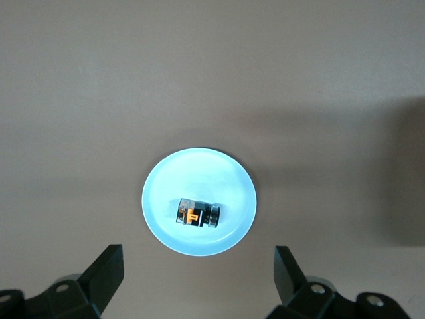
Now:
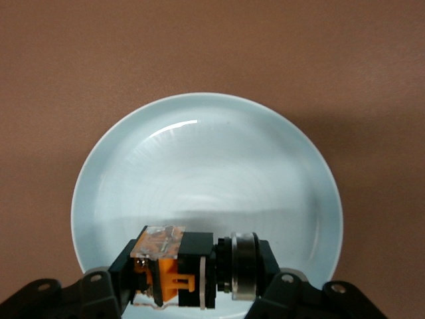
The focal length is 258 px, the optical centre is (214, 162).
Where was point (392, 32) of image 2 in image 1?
[283, 127]
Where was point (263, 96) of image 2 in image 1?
[229, 148]
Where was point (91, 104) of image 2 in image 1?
[152, 144]
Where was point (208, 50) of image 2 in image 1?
[206, 126]
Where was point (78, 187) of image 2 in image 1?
[146, 181]
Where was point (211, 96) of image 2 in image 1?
[206, 149]
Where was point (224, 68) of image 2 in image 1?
[213, 135]
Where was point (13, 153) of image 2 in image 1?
[113, 163]
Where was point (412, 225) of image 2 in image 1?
[289, 207]
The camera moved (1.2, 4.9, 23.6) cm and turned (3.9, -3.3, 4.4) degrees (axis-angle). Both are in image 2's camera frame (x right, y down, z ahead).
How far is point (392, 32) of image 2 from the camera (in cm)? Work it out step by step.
In image 1: (283, 127)
Lens distortion: small
With the camera's turn undone = (283, 127) rotated by (-3.9, 3.3, -4.4) degrees = (296, 138)
Parallax in y = 138 - 32 = 106 px
Pixels from centre = 138 - 162 = -24 px
Depth = (focal length * move down - pixels from centre * move ahead) / parallax = (258 * 4.9 - (-24) * 23.6) / 106 = (1264.2 - (-566.4)) / 106 = 1830.6 / 106 = 17.3 cm
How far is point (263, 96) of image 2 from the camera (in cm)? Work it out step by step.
In image 1: (229, 148)
Lens distortion: small
With the camera's turn undone = (229, 148) rotated by (-3.9, 3.3, -4.4) degrees = (243, 164)
Parallax in y = 164 - 96 = 68 px
Pixels from centre = 164 - 162 = 2 px
Depth = (focal length * move down - pixels from centre * move ahead) / parallax = (258 * 4.9 - 2 * 23.6) / 68 = (1264.2 - 47.2) / 68 = 1217 / 68 = 17.9 cm
